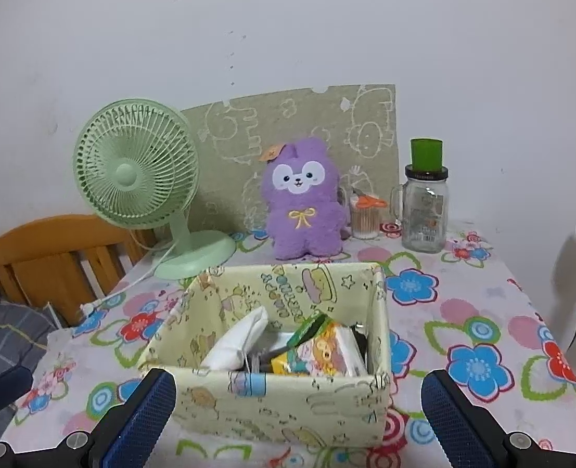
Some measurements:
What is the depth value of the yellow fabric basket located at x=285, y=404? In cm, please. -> Approx. 19.7 cm.
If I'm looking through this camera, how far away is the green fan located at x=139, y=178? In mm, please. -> Approx. 428 mm.
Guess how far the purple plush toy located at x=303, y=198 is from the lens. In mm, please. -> Approx. 523 mm.
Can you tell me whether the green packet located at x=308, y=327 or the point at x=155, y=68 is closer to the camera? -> The green packet located at x=308, y=327.
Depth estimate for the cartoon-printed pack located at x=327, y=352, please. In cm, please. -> Approx. 22.1 cm.
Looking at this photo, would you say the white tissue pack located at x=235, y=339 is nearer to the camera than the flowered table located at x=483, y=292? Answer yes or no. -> Yes.
